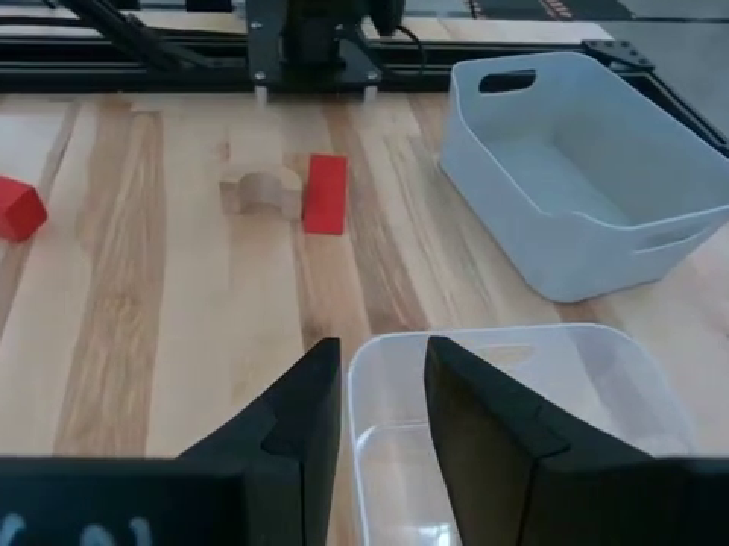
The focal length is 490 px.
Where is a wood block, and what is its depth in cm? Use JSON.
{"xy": [255, 184], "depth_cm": 36.1}
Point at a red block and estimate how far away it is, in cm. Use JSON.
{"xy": [5, 203], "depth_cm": 31.4}
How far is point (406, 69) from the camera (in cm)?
49.6
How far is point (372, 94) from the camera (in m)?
0.48
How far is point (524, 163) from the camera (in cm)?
43.7
